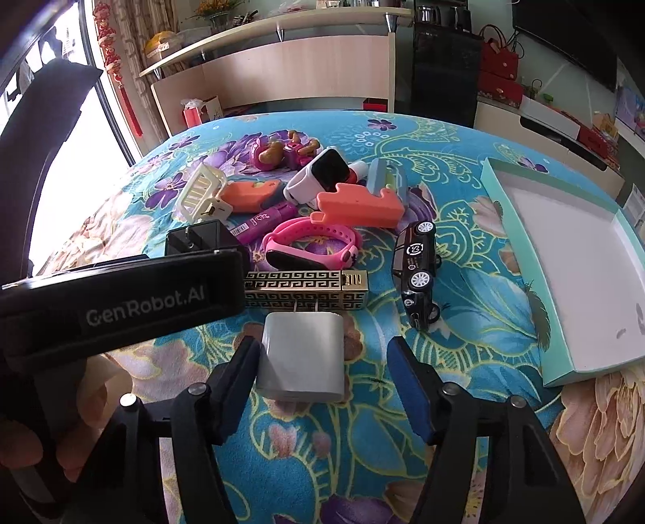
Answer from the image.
Which object, the point at (199, 150) or the point at (365, 232), has more distance to the camera?
point at (199, 150)

Hey, which is nearer the camera, the point at (488, 358) or the point at (157, 217)?
point at (488, 358)

Is the gap between the camera and the point at (339, 148) smaller than 200 mm? Reply YES or NO.
NO

How far off is the point at (265, 479) from whoever took this picture? Measure in mm. Leave out the unit.
92

How far is the point at (199, 150) away from the point at (157, 217)? Measure in mm. Leave out the unit.
170

How far from the camera would you say the point at (147, 448) is? Measure in mm. Leave out the unit.
48

Measure how far the point at (265, 479) and the point at (147, 448) are from each other. Measure in mm. Leave out the unit.
72

